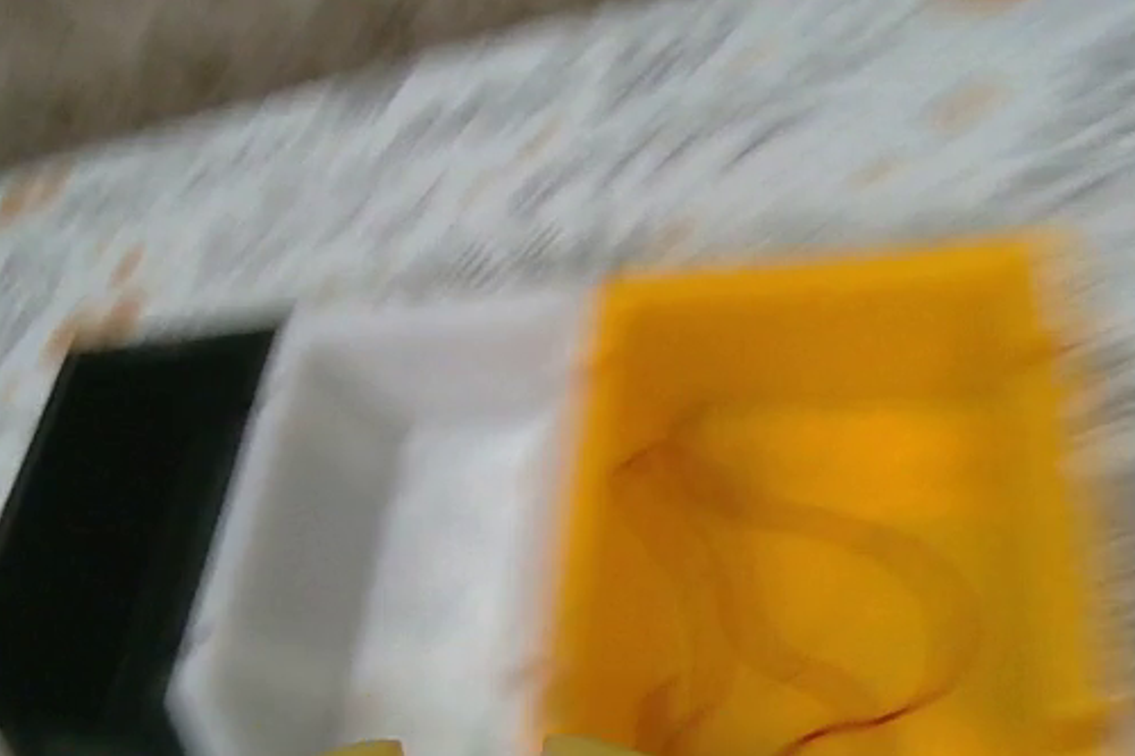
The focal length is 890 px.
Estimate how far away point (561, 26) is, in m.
0.46
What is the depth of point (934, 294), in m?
0.23
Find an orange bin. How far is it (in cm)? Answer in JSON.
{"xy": [827, 607], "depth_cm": 27.5}
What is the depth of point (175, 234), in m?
0.53
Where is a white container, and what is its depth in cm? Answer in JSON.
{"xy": [373, 607], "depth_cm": 35.0}
